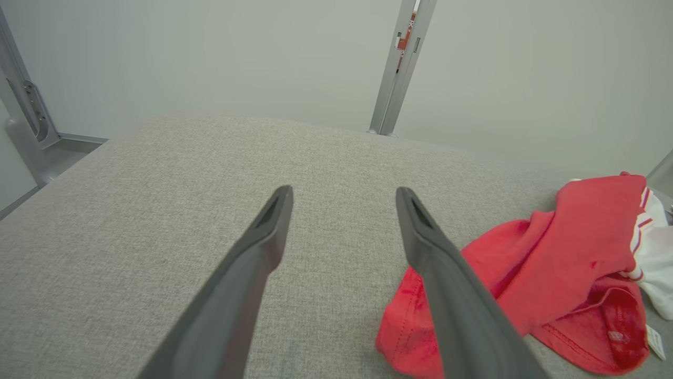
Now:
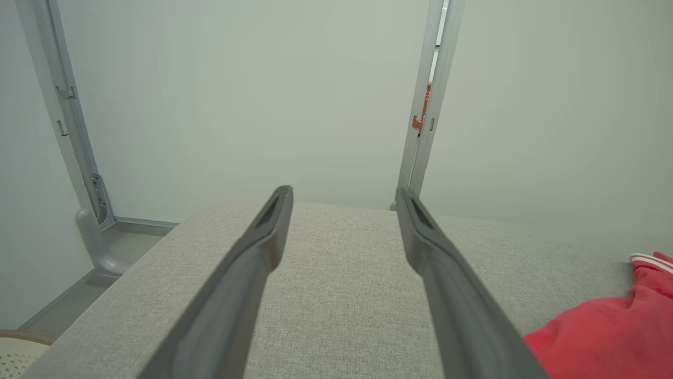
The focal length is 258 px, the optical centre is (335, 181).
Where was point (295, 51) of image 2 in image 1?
out of view
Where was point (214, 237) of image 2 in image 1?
[162, 142]
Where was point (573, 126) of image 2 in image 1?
[559, 61]
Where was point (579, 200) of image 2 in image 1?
[547, 140]
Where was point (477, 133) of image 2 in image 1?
[462, 59]
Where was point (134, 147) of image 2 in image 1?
[70, 49]
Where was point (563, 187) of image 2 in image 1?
[535, 125]
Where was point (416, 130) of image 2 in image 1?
[400, 50]
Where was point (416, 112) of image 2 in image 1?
[401, 27]
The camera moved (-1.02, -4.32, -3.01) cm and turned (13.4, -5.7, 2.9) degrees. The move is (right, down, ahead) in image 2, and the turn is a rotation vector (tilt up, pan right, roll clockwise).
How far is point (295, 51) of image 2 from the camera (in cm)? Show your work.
Match in image 1: out of view, so can't triangulate
Estimated depth ≈ 64.8 cm
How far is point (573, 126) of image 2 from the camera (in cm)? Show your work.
Match in image 1: (559, 61)
Lens distortion: too large to triangulate
Estimated depth ≈ 67.0 cm
